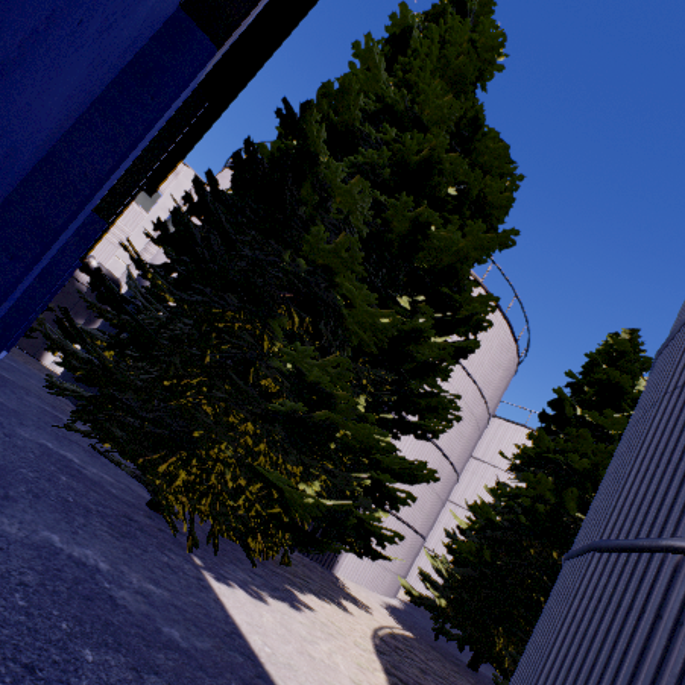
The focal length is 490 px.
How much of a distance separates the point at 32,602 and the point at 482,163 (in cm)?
1450

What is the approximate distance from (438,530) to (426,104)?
24743mm

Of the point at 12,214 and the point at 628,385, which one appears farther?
the point at 628,385

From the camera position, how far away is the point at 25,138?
11.9 ft

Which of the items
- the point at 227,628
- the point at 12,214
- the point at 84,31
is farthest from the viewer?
the point at 227,628

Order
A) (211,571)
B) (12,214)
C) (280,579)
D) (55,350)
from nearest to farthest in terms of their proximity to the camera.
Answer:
(12,214), (211,571), (55,350), (280,579)

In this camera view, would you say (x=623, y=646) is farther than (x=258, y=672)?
No

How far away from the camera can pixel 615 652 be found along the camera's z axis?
129 inches

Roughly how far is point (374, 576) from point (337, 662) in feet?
38.6

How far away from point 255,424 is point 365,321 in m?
2.68

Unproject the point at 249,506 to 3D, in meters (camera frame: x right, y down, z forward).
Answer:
(-1.42, 2.54, 7.25)

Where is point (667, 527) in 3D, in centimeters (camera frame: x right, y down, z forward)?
(242, 139, 357)

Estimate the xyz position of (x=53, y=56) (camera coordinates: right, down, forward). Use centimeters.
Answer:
(-172, -169, 300)

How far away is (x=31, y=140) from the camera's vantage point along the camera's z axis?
3.78 meters

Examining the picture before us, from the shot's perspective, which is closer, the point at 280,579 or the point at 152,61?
the point at 152,61

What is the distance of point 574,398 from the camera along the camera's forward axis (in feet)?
54.3

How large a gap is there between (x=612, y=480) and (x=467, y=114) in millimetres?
8492

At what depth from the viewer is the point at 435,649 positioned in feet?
43.5

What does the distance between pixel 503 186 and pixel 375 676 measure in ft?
39.6

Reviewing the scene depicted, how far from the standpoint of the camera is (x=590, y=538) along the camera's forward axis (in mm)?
5070

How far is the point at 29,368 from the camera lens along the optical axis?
799 inches

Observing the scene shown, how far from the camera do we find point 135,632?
395 cm

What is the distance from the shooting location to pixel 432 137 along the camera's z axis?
927 centimetres
